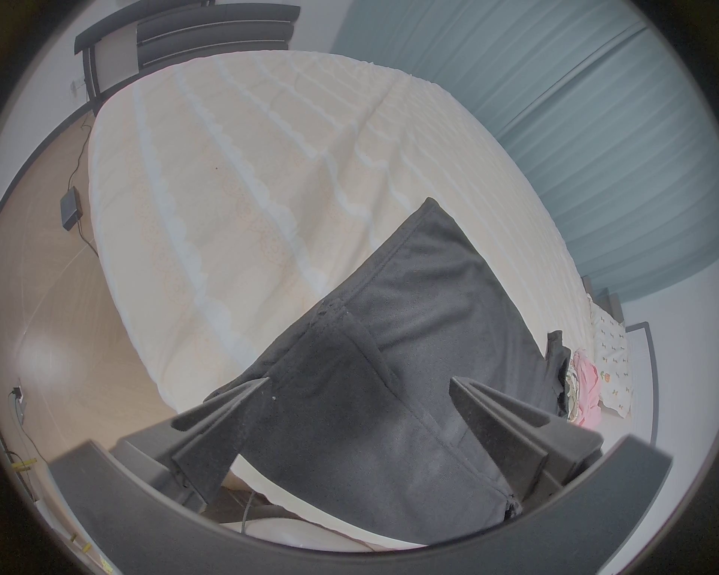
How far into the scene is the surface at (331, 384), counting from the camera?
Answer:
approximately 4.8 in
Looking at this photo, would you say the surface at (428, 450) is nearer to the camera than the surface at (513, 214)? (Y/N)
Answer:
Y
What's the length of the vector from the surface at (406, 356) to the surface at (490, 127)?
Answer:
approximately 62.5 in
